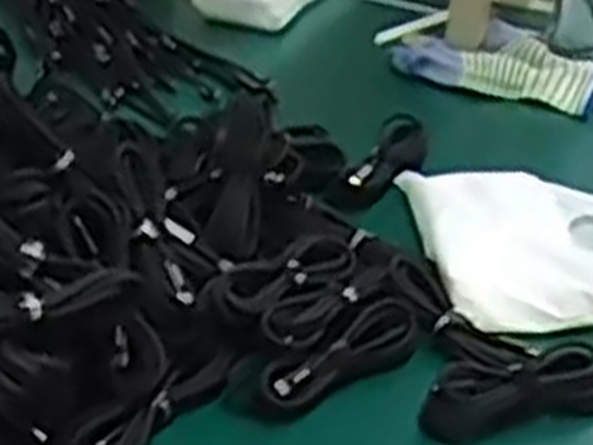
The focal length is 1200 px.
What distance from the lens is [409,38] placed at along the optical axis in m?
1.122

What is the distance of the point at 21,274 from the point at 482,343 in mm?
253

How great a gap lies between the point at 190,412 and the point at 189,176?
19.3cm

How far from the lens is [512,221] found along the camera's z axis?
0.769 meters

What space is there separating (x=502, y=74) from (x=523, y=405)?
1.516 feet

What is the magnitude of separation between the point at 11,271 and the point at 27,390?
0.094m

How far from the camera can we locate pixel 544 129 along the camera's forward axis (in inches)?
40.77

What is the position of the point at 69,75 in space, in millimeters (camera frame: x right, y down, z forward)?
(-184, -119, 1012)

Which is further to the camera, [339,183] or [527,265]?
[339,183]

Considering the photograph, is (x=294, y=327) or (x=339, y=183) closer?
(x=294, y=327)

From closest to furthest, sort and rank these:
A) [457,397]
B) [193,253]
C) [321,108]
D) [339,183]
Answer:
1. [457,397]
2. [193,253]
3. [339,183]
4. [321,108]

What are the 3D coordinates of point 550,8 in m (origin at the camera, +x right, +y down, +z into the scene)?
(0.255, -0.215, 1.200)

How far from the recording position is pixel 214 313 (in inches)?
25.33

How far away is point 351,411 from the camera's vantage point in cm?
63.3

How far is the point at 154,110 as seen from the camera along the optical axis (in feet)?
3.152

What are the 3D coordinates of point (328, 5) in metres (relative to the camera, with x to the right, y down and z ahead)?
(0.032, -0.212, 1.190)

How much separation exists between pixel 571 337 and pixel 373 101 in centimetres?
44.3

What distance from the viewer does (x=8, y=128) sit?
2.177ft

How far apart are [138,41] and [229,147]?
322mm

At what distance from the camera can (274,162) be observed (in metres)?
0.762

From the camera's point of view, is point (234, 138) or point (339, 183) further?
point (339, 183)

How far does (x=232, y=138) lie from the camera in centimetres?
73.9

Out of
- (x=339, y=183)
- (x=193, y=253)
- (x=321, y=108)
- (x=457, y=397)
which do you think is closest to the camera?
(x=457, y=397)
